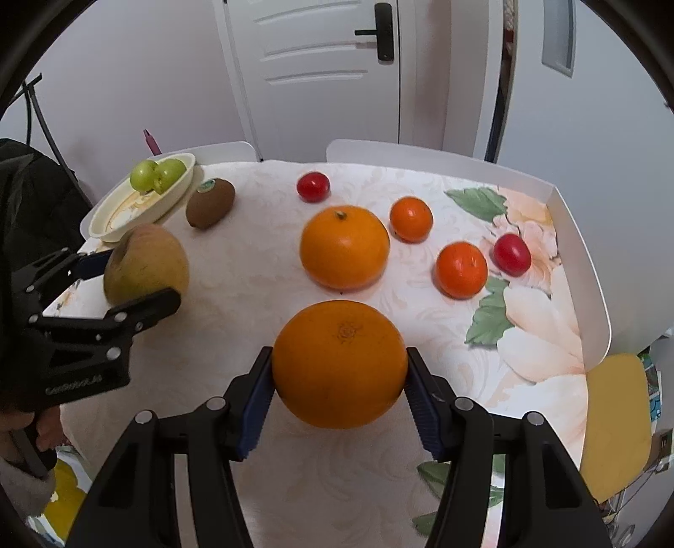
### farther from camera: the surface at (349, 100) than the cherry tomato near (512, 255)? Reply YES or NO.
YES.

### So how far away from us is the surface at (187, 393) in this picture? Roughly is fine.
140mm.

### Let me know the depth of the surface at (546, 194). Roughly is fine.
203mm.

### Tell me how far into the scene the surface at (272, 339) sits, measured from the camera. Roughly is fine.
161mm.

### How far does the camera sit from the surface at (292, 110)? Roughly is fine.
998mm.

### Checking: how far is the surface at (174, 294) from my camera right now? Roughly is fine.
138mm.

